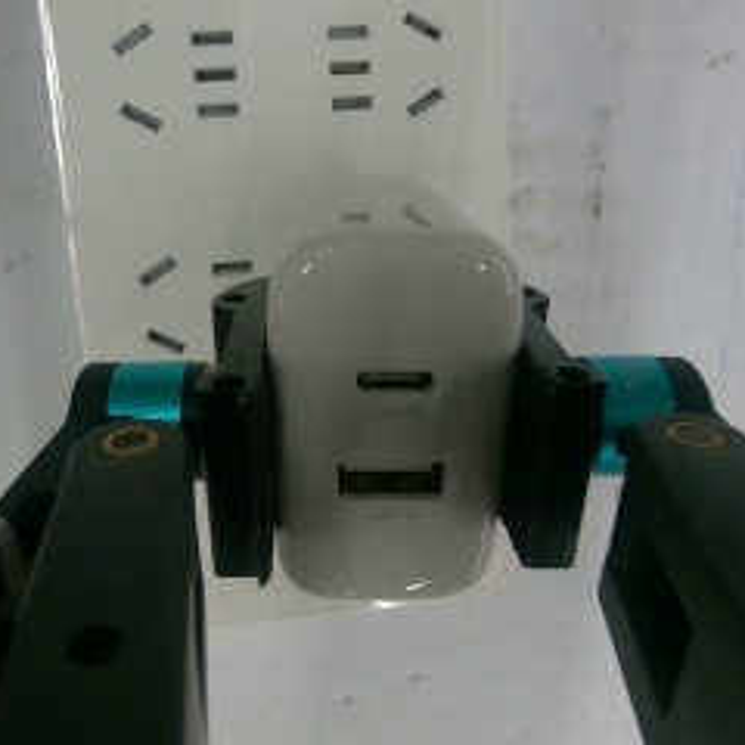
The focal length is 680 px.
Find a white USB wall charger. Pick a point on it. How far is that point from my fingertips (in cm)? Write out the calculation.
Where the fingertips would meet: at (372, 411), depth ≈ 11.2 cm
White USB wall charger: at (395, 287), depth ≈ 8.5 cm
Ahead = object depth − fingertip depth = 8.5 − 11.2 = -2.7 cm
Right of the fingertips ≈ 0.1 cm
Down from the fingertips ≈ -1.7 cm
Distance = √(ahead² + right² + down²) = √((-2.7)² + 0.1² + (-1.7)²) = 3.2 cm
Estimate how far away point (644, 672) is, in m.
0.070
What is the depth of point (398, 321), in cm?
8.6
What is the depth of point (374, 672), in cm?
18.5
